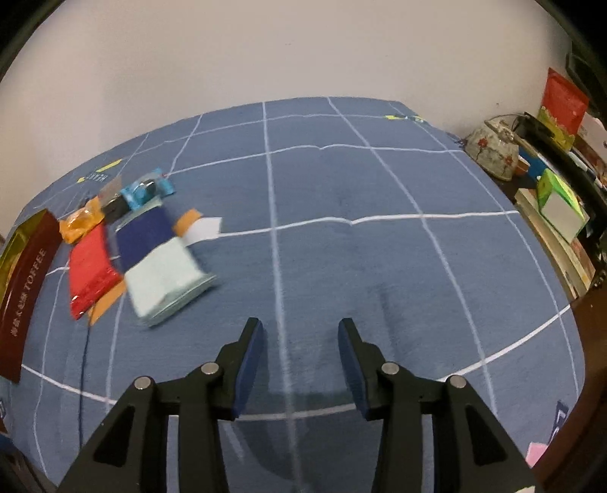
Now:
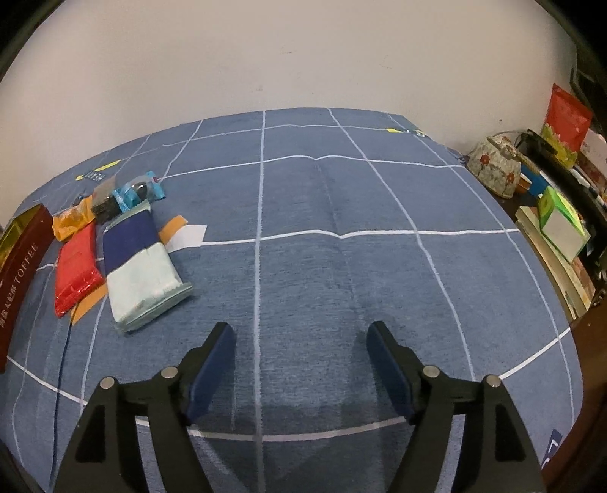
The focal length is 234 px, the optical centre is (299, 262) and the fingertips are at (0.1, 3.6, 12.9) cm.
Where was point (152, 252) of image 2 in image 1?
[171, 246]
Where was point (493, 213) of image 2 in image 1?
[494, 196]
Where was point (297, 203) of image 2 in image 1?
[308, 192]
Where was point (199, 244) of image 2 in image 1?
[216, 235]
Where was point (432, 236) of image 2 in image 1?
[437, 219]
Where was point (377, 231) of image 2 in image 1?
[385, 216]
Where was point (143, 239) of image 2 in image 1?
[160, 234]
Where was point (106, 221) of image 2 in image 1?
[116, 220]
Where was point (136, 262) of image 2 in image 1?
[155, 257]
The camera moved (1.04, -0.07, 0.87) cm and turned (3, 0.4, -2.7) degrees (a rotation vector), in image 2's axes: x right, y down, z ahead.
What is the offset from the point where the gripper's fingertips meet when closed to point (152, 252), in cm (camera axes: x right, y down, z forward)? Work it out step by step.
In image 1: (171, 246)
Lens distortion: too large to triangulate
Depth ≈ 14.2 cm
Right of the camera ≈ -10.4 cm
Down from the camera ≈ -0.7 cm
From the fingertips = (right, down, depth) − fingertips = (-10.4, -0.7, 14.2) − (0.1, 3.6, 12.9) = (-10.5, -4.3, 1.3) cm
If I closed now, would that point be between the fingertips? no
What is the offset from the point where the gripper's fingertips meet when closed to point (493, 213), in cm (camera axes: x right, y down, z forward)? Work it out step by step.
In image 1: (494, 196)
Lens distortion: too large to triangulate
Depth ≈ 19.1 cm
Right of the camera ≈ 22.0 cm
Down from the camera ≈ -5.5 cm
From the fingertips = (right, down, depth) − fingertips = (22.0, -5.5, 19.1) − (0.1, 3.6, 12.9) = (21.9, -9.1, 6.2) cm
If I closed now, would that point be between the fingertips? no
